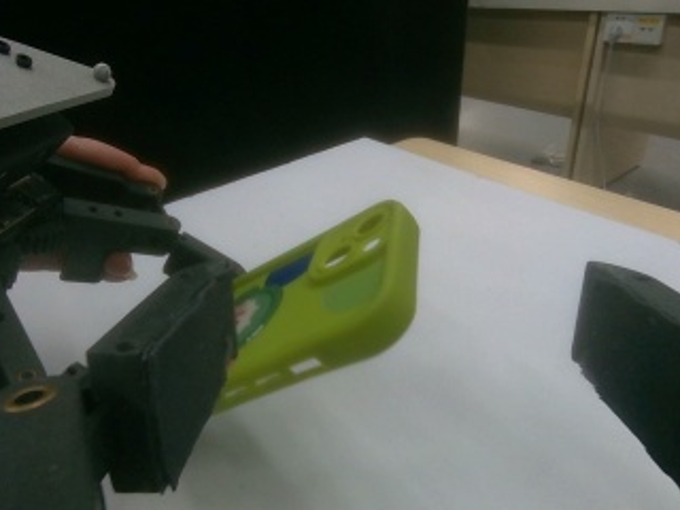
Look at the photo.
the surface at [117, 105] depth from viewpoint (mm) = 980
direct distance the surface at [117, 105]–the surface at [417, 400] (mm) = 966
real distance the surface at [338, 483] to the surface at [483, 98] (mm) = 1910
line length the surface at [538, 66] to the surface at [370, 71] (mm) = 673
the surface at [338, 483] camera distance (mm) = 218
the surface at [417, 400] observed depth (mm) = 254
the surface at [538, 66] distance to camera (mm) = 1631
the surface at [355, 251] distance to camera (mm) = 165
